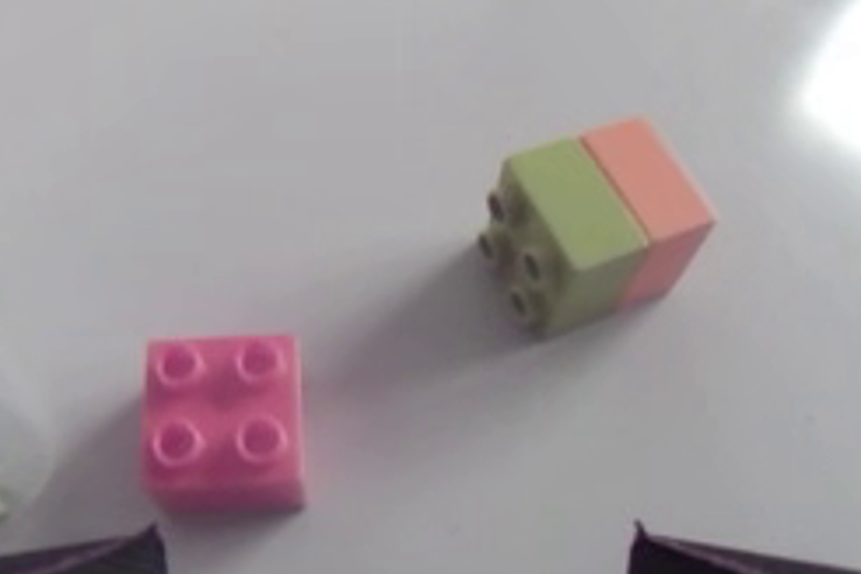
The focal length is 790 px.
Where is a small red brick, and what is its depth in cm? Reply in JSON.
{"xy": [225, 421], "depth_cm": 14.9}
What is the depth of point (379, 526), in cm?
16.2
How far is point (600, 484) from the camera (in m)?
0.17
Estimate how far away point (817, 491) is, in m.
0.17
